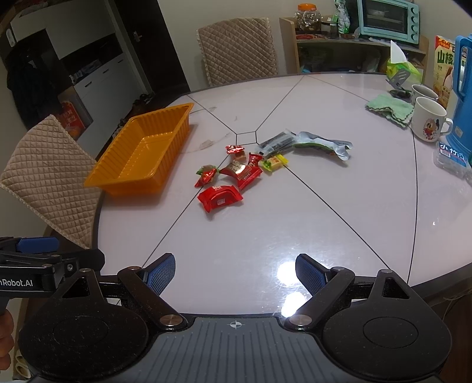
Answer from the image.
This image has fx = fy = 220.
Which of the orange tray and the red pouch at pixel column 215, row 197 is at the front, depth-wise? the red pouch
the red pouch at pixel column 215, row 197 how wide approx. 3.5 cm
In the real world, how long is the red pouch at pixel column 215, row 197? approx. 6.1 cm
